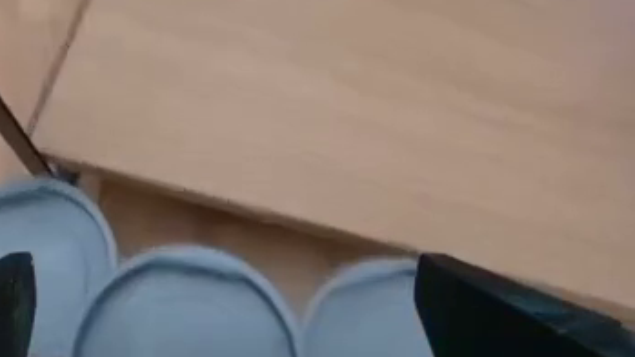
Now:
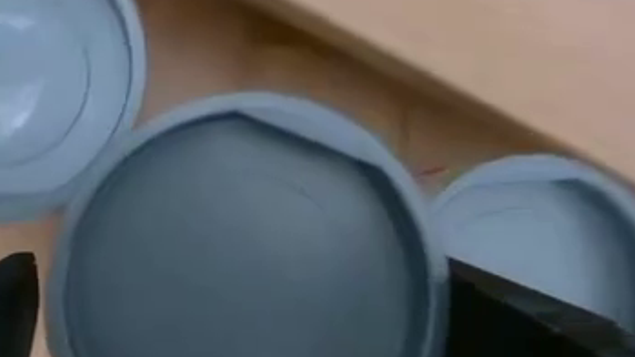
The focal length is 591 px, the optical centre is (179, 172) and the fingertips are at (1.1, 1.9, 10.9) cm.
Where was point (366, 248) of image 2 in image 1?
[256, 328]
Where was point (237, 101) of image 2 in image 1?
[157, 252]
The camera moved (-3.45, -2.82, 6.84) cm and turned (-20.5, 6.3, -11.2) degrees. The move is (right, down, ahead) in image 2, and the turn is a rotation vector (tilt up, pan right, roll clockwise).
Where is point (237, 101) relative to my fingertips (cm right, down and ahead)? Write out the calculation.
Same point in image 1: (157, 252)
Lens distortion: small
With the camera's turn undone = (157, 252) rotated by (20.5, -6.3, 11.2) degrees = (96, 26)
Parallax in x = 96 − 237 = -141 px
Pixels from centre = 96 − 179 = -83 px
Depth = (focal length × move right − pixels from centre × move ahead) / parallax = (591 × (-3.45) − (-83) × 6.84) / (-141) = (-2038.95 − (-567.72)) / (-141) = -1471.23 / (-141) = 10.4 cm
Right of the camera = (x − centre x) × depth / focal length = (237 − 179) × 10.4 / 591 = 1.0 cm
Down from the camera = (y − centre y) × depth / focal length = (101 − 172) × 10.4 / 591 = -1.2 cm
Offset = (right, down, depth) − fingertips = (1.0, -1.2, 10.4) − (1.1, 1.9, 10.9) = (-0.1, -3.1, -0.5) cm
Between the fingers? no
